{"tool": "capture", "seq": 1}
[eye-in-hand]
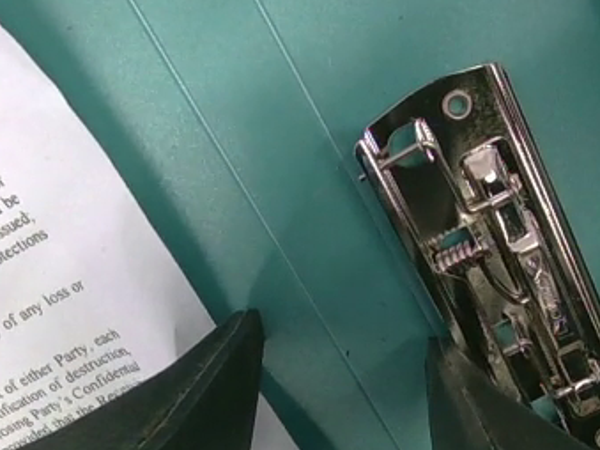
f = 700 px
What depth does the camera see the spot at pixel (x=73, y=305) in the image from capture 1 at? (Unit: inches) 5.9
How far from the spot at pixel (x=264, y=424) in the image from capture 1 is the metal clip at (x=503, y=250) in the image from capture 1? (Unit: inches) 2.6
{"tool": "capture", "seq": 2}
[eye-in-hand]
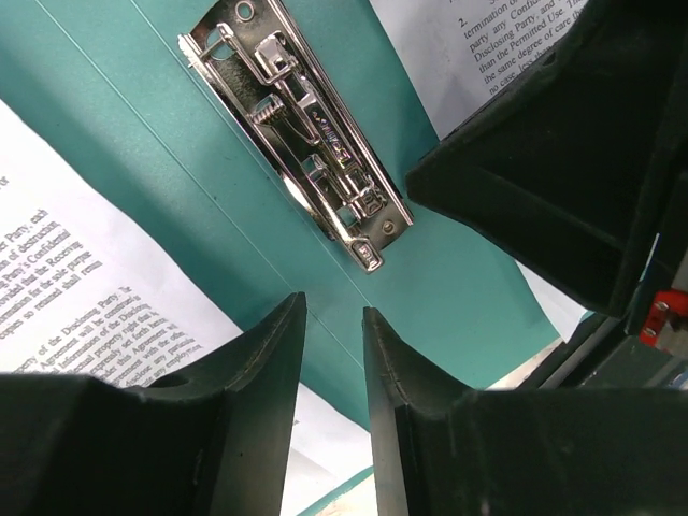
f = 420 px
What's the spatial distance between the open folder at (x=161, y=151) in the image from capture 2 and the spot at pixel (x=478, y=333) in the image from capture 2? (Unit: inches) 6.0
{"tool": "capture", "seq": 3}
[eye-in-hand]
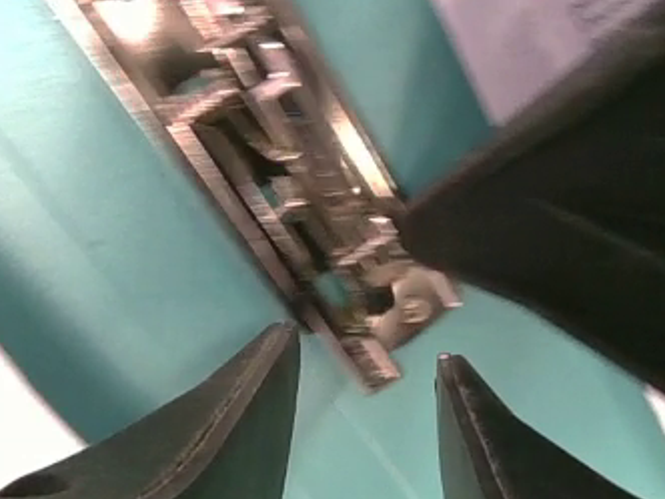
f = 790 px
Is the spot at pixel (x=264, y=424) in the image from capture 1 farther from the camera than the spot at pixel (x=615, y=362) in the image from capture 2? No.
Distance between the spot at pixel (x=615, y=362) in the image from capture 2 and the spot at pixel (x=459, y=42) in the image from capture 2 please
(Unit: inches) 7.6
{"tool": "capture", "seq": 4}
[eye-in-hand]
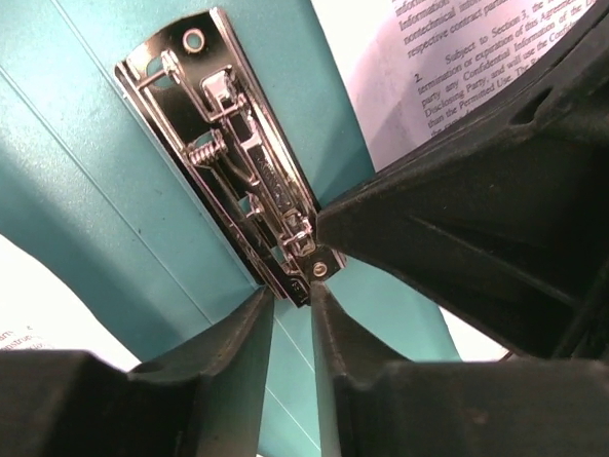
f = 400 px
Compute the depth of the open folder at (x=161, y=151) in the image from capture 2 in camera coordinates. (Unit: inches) 5.3
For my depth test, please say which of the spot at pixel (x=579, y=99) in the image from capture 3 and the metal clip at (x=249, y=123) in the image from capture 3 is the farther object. metal clip at (x=249, y=123) in the image from capture 3
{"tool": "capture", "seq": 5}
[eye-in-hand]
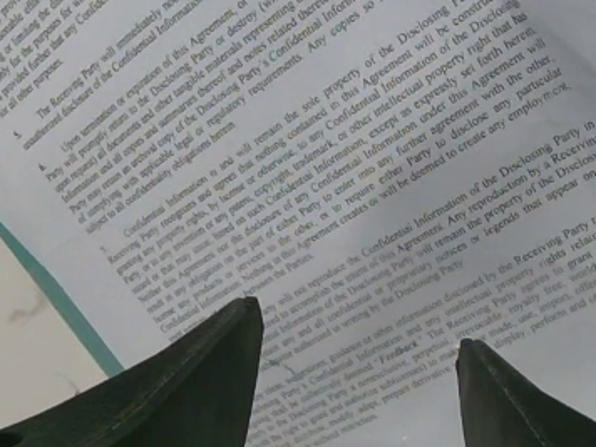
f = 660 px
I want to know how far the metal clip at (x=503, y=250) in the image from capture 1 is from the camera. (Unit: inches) 5.4
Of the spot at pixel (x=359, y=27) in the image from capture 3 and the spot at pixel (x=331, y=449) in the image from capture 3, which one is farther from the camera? spot at pixel (x=331, y=449) in the image from capture 3
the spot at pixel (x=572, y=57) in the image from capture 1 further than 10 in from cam No.
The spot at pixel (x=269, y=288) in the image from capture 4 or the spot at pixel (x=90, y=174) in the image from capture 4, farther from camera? spot at pixel (x=269, y=288) in the image from capture 4
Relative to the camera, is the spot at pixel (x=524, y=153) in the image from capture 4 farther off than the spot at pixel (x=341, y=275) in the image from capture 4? No.
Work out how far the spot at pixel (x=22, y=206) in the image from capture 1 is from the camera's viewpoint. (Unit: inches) 5.7
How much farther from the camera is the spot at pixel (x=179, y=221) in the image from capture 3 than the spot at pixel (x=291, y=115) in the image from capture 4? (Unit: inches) 1.1
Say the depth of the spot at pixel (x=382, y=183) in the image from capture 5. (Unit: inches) 7.8
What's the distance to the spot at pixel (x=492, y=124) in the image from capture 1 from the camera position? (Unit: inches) 5.2
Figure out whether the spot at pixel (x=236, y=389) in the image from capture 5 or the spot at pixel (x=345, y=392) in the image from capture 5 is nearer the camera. spot at pixel (x=236, y=389) in the image from capture 5
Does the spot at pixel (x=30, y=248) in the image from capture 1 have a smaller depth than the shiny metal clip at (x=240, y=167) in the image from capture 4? No.
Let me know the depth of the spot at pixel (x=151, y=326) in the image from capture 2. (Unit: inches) 6.2
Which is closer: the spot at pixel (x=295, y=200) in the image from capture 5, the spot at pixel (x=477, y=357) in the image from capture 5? spot at pixel (x=477, y=357) in the image from capture 5
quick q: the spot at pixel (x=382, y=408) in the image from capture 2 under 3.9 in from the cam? Yes.
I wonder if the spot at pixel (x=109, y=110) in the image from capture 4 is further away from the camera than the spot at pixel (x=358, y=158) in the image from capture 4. No.
